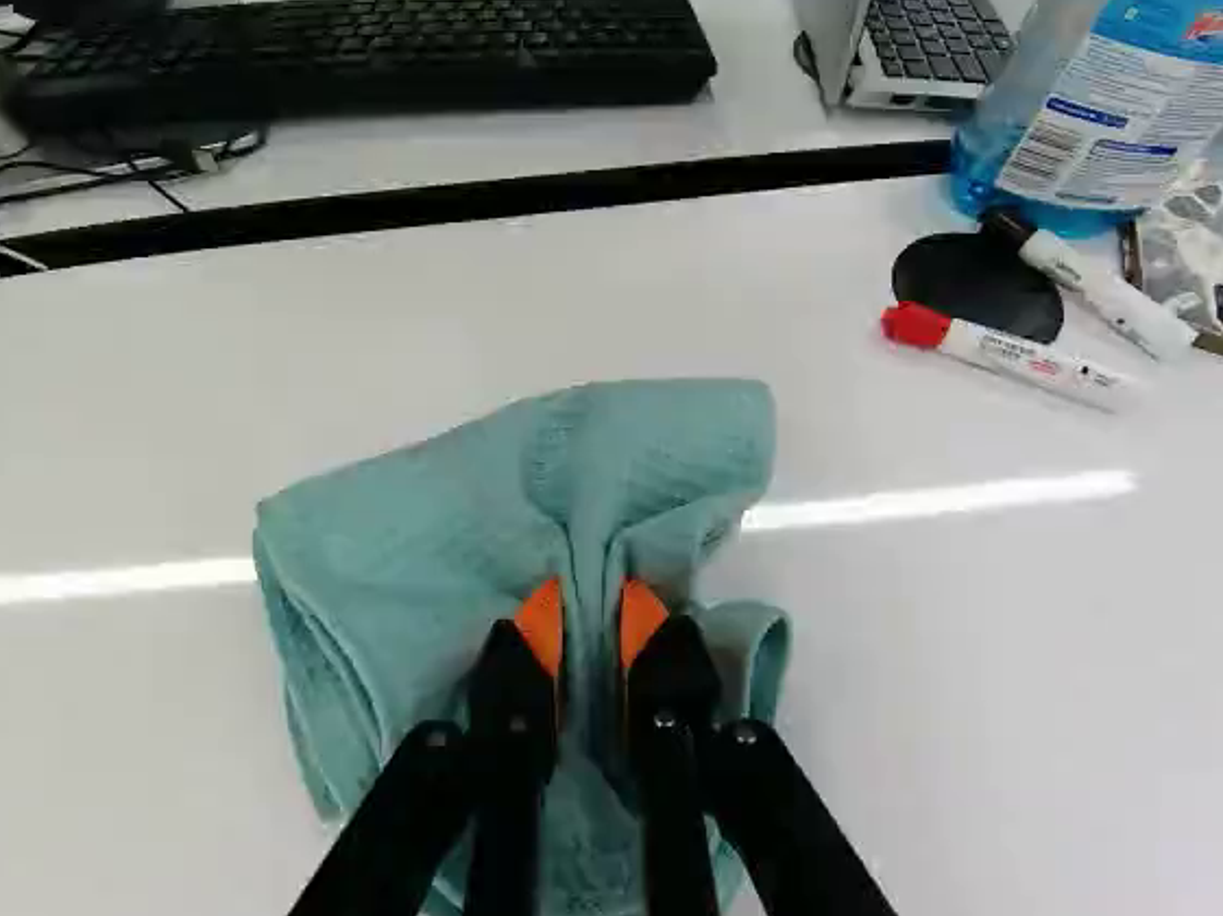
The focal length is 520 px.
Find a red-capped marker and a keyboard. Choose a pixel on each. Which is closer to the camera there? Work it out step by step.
Red-capped marker: pixel (907, 323), depth ≈ 25.8 cm
Keyboard: pixel (258, 62), depth ≈ 31.2 cm
Depths: 25.8 < 31.2
Answer: red-capped marker
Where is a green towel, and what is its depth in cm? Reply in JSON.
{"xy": [395, 557], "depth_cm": 18.8}
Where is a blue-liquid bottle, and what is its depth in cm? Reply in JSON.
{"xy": [1136, 62], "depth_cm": 21.3}
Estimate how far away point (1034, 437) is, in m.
0.244
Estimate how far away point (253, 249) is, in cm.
29.7
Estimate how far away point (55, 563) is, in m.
0.223
